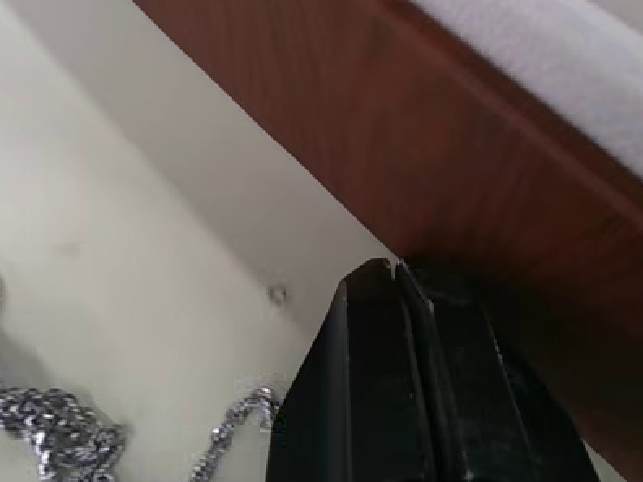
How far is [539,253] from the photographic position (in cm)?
7.3

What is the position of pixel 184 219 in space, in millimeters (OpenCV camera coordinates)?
(-24, -4, 114)

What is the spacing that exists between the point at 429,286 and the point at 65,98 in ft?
0.288

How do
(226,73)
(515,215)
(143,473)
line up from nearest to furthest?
1. (515,215)
2. (143,473)
3. (226,73)

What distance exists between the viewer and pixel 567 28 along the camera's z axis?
60mm

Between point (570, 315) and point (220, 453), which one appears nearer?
point (570, 315)

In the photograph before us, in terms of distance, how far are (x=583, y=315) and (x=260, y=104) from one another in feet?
0.220

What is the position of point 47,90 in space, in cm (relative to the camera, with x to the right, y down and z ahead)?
(-5.5, -3.0, 12.8)

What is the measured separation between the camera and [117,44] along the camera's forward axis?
0.437 feet

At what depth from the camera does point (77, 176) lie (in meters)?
0.118

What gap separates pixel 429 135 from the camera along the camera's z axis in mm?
78

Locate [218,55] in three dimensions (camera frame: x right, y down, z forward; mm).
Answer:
(-19, -34, 116)

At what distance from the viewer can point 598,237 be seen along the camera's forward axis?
0.065 m

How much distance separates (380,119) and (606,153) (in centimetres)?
3.1

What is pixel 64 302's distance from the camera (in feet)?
0.351

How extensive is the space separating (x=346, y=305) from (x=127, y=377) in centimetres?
4.5

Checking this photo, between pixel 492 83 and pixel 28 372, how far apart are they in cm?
8.2

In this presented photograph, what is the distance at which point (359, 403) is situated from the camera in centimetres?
6.1

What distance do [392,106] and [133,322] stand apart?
0.056 m

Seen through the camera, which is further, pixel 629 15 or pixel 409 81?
pixel 629 15

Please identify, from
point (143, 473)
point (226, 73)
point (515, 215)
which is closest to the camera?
point (515, 215)

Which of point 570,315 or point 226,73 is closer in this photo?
point 570,315

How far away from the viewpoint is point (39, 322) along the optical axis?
0.105 m
